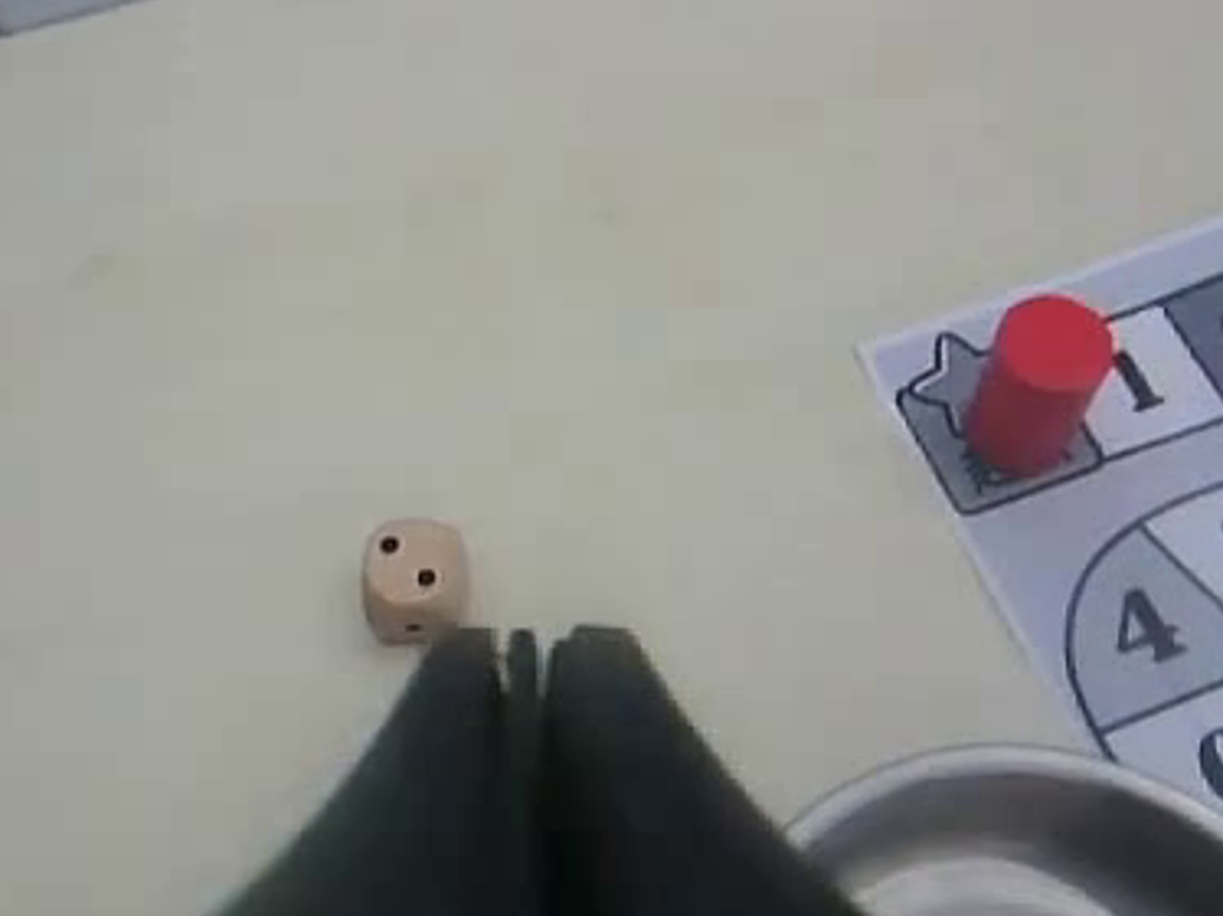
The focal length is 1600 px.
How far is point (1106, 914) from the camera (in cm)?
44.8
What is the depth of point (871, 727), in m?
0.480
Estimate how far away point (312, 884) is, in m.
0.078
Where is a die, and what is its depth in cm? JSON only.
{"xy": [413, 577], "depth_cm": 47.6}
